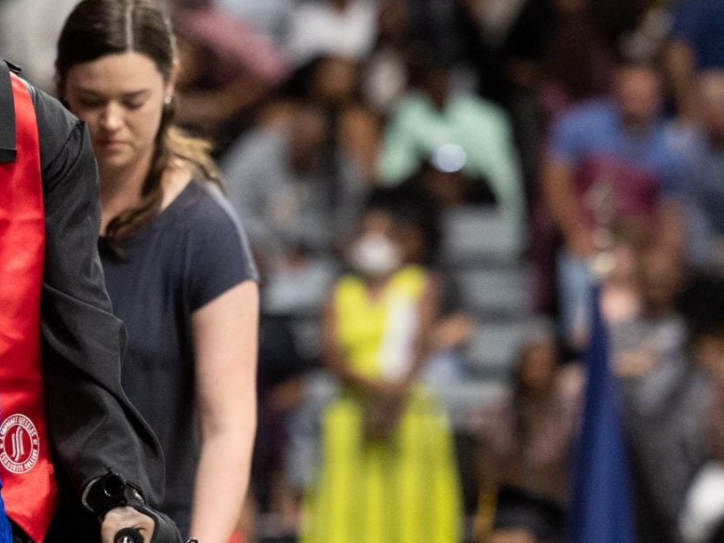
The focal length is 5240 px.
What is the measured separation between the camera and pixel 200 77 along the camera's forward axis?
28.7 m

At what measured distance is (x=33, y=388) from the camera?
8664 millimetres

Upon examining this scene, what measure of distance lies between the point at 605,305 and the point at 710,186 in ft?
10.4

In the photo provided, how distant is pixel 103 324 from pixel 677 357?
16.3m

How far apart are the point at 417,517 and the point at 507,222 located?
192 inches

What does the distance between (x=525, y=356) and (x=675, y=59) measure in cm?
421

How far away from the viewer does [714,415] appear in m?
24.4

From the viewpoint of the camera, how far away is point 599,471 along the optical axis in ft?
62.1

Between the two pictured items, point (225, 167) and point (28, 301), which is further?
point (225, 167)

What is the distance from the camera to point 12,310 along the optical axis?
8.58 metres

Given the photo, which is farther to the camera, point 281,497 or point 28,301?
point 281,497

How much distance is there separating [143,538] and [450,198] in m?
19.7

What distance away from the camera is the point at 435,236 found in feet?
87.9

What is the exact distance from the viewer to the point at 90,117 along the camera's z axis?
10740mm

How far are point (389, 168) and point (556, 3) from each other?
217 cm

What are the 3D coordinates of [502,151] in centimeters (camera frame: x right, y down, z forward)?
(77, -65, 2861)

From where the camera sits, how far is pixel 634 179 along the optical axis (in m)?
26.9

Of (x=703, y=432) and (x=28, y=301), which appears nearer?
(x=28, y=301)

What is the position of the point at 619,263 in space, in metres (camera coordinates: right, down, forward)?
(1.24, -0.04, 25.23)

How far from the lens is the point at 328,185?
91.0 ft

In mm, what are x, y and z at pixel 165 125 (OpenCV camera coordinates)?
(-416, -310, 11073)
